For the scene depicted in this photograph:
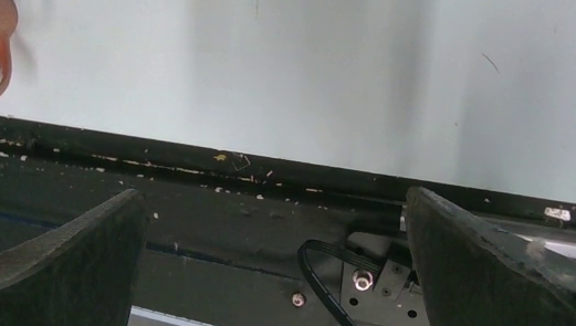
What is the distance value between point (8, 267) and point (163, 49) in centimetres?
27.2

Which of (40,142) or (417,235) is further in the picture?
(40,142)

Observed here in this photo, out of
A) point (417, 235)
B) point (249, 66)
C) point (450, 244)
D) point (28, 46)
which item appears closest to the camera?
point (450, 244)

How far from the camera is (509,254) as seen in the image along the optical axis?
0.305 feet

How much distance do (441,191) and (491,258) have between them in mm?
232

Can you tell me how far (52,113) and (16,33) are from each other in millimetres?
68

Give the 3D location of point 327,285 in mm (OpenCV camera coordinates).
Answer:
(29, 89, 350)

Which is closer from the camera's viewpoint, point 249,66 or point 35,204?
point 249,66

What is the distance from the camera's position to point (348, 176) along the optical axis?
1.090ft

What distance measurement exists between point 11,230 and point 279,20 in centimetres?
31.0

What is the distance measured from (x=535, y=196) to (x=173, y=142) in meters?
0.25

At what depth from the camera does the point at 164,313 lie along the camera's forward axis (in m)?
0.40

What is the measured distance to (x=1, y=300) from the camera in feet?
0.24

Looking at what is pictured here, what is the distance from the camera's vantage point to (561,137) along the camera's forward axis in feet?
0.93

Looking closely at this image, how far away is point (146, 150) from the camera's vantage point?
0.37 meters

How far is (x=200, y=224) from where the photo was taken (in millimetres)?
367

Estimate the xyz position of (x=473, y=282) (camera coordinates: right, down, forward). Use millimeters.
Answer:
(39, 25, 102)

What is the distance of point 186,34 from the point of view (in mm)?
327

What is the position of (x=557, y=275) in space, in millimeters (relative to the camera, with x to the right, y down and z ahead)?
(45, 19, 81)

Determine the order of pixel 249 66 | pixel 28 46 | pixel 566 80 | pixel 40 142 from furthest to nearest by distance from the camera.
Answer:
1. pixel 40 142
2. pixel 28 46
3. pixel 249 66
4. pixel 566 80

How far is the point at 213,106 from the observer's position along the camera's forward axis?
338 millimetres

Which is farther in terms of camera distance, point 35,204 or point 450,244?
point 35,204

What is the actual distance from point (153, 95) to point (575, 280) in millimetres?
315
